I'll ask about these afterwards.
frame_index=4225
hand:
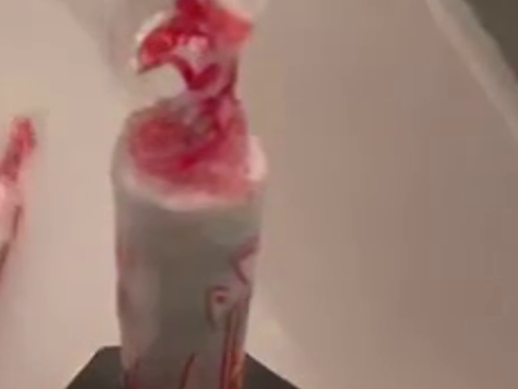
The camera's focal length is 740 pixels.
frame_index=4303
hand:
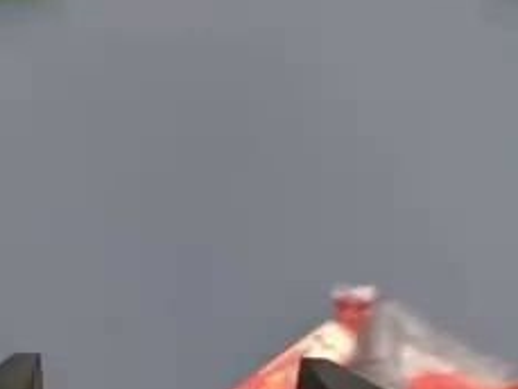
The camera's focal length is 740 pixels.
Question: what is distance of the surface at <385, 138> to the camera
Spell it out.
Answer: Twenty-six centimetres.

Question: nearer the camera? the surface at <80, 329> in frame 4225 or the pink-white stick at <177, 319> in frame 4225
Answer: The pink-white stick at <177, 319> in frame 4225.

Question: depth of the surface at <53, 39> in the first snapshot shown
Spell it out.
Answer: Seventeen centimetres.

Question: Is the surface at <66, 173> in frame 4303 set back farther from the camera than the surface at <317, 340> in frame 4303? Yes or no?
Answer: Yes.

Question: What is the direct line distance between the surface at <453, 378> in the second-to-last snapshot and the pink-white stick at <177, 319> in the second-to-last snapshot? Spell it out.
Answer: Fourteen centimetres.

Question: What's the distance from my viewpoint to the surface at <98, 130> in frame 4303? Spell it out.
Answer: Twenty-six centimetres.

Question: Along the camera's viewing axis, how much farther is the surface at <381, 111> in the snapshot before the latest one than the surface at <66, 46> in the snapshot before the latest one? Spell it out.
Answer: Four centimetres.

